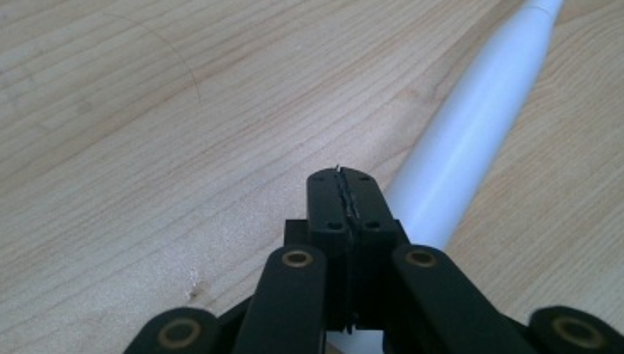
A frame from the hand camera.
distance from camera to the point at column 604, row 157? 6.0 in
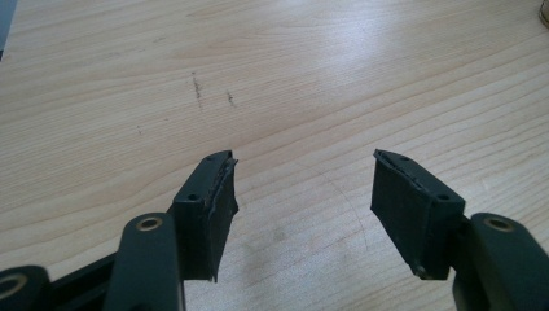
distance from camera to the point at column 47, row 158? 7.1 in
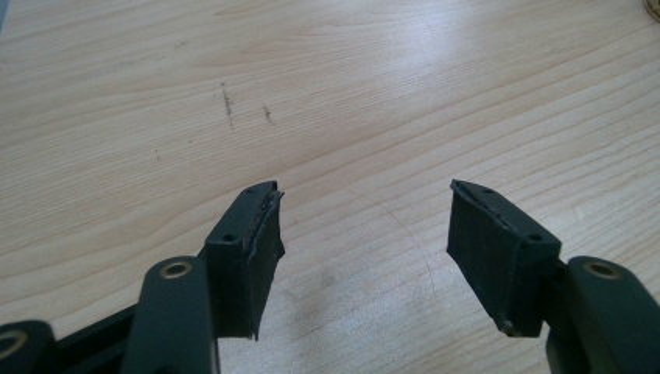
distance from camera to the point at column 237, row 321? 2.8 in
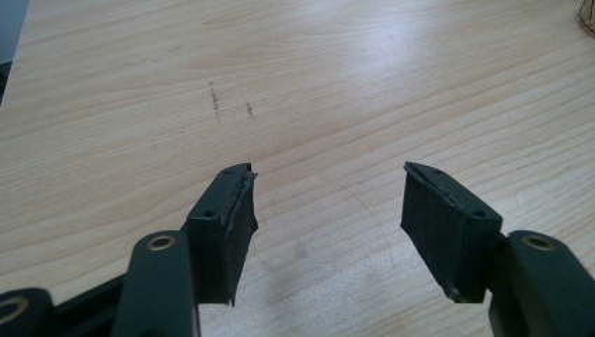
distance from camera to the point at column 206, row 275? 2.8 in
